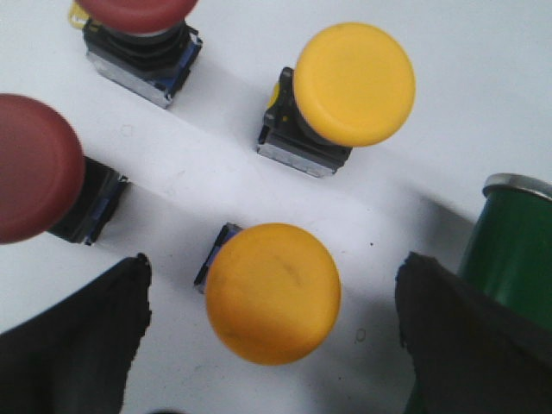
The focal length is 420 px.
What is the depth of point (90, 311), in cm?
8.1
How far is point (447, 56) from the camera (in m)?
0.227
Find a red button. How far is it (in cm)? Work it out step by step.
Location: (40, 151)
Edge pixels: (42, 103), (42, 231)
Size in pixels = 231 - 103 = 128 px
Physical size: about 3.3 cm
Distance = focal length * physical size / size in pixels = 420 * 3.3 / 128 = 10.8 cm
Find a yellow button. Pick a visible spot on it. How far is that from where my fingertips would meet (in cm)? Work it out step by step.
Where the fingertips would meet: at (275, 310), depth: about 11.6 cm
Yellow button: at (272, 289), depth: about 11.9 cm
Forward = object depth - fingertip depth = 11.9 - 11.6 = 0.3 cm
Right of the fingertips: about -0.1 cm
Down from the fingertips: about -0.5 cm
Straight-line distance = sqrt(forward^2 + right^2 + down^2) = sqrt(0.3^2 + (-0.1)^2 + (-0.5)^2) = 0.6 cm
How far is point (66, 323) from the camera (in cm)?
7.6
